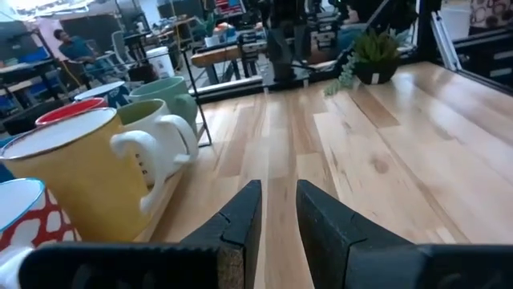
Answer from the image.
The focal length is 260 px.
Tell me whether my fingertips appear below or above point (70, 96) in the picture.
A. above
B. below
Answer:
B.
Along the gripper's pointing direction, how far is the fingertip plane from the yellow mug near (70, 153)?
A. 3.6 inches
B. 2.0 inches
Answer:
A.
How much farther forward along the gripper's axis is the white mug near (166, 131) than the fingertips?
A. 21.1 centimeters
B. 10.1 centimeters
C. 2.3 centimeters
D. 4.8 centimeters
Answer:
A.
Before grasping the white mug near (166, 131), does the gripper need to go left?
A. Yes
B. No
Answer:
A.
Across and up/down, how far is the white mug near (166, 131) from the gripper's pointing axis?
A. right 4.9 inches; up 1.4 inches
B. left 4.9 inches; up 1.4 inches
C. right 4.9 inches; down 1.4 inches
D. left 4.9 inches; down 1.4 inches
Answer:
D.
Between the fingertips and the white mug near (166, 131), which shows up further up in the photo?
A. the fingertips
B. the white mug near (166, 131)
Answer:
B.
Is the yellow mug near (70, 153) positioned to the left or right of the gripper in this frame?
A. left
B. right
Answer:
A.
